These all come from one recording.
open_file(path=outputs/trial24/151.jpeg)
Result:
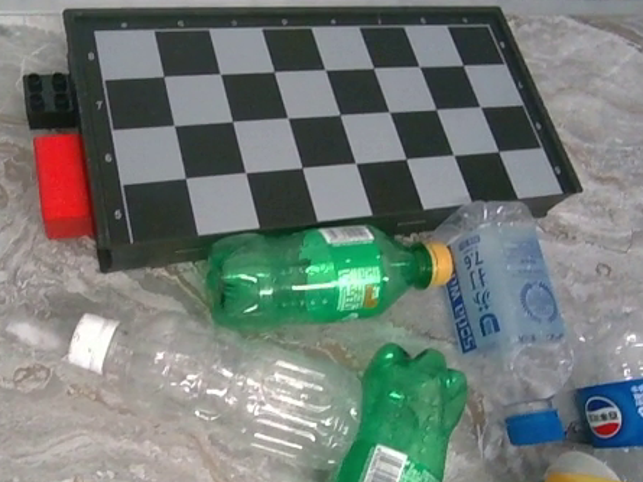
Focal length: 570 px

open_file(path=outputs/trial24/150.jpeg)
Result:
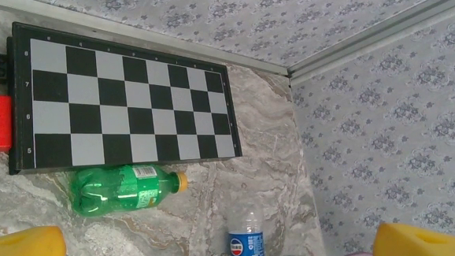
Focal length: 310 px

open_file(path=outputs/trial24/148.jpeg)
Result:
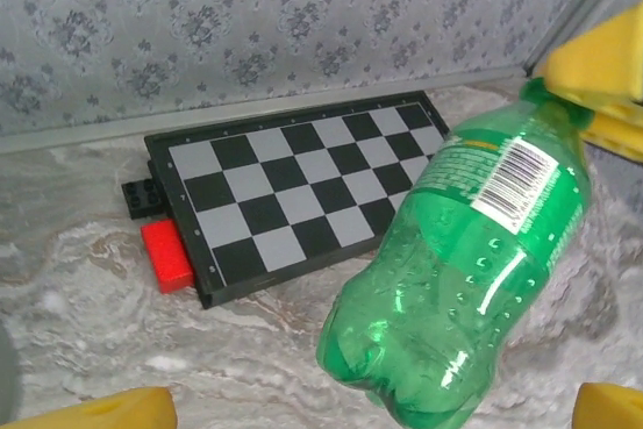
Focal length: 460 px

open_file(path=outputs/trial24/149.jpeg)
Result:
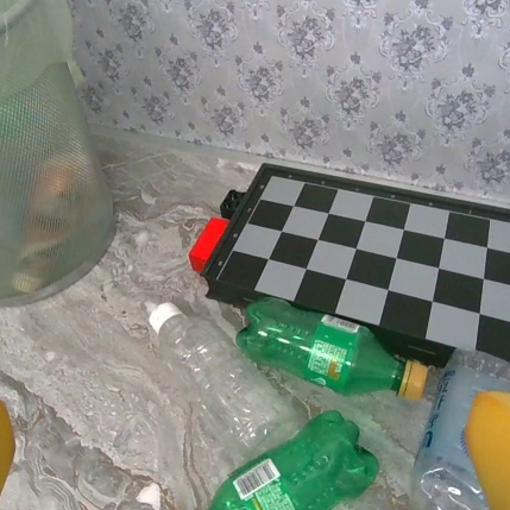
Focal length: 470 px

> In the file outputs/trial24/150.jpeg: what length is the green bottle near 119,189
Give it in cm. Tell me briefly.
Around 16.3 cm, longest side.
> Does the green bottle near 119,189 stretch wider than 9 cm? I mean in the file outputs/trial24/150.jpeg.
No.
